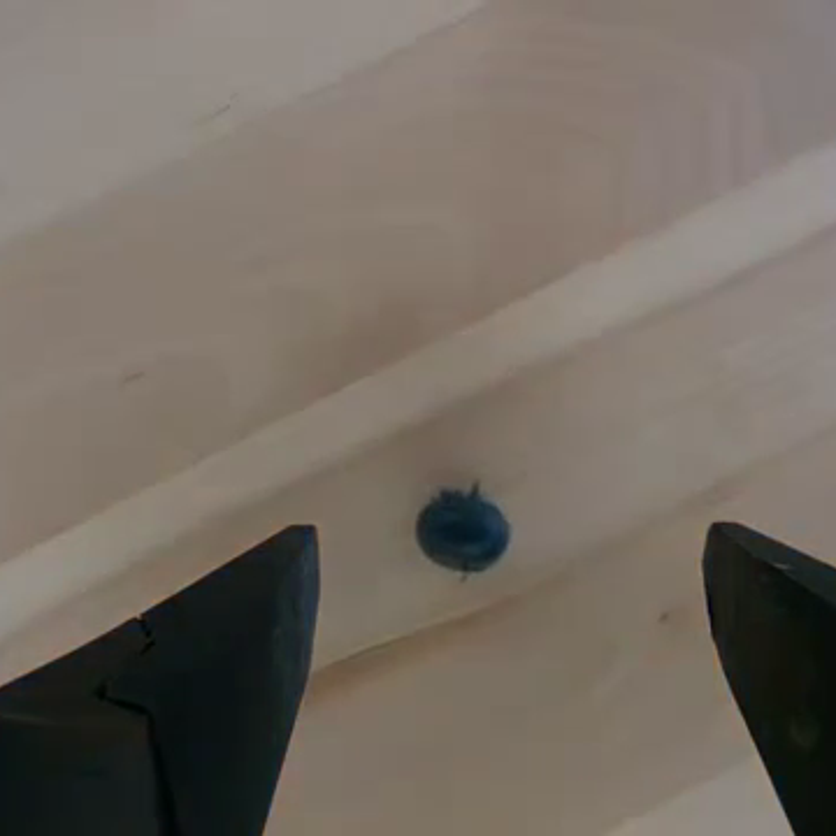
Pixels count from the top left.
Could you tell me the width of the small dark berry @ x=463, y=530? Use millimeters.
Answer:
16 millimetres
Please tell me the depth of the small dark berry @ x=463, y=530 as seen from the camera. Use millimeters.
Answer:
134 millimetres
